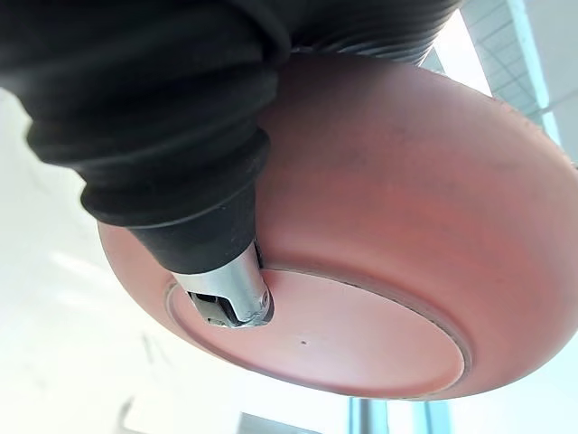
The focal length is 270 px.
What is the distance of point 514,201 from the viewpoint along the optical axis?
0.080 meters

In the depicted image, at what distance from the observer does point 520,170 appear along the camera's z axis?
3.16 inches

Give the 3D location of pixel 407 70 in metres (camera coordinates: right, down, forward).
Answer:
(0.037, -0.045, 0.080)

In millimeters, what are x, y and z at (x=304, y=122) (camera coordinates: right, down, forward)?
(7, -31, 80)

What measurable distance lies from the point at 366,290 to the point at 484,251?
37 millimetres

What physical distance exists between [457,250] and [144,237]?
0.087m

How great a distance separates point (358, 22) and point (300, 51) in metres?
0.019

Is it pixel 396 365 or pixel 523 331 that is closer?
pixel 523 331

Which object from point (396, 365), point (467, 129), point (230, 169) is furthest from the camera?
point (396, 365)

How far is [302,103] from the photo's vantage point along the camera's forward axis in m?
0.080

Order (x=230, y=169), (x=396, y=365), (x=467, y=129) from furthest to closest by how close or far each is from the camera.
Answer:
(x=396, y=365) > (x=467, y=129) > (x=230, y=169)

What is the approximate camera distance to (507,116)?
0.083m

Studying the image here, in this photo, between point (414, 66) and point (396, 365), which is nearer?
point (414, 66)

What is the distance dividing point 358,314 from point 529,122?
8.5cm

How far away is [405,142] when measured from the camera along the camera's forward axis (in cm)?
7.9

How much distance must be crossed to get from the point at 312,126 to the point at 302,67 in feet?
0.058

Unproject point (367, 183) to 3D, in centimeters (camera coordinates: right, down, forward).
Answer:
(2.5, -1.2, 7.9)

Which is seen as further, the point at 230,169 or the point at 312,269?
the point at 312,269

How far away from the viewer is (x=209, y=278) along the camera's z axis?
77 mm

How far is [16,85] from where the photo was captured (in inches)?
1.62

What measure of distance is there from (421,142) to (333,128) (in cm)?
2.5

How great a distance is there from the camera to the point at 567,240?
0.083 m

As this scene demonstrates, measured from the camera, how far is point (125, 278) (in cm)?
13.6
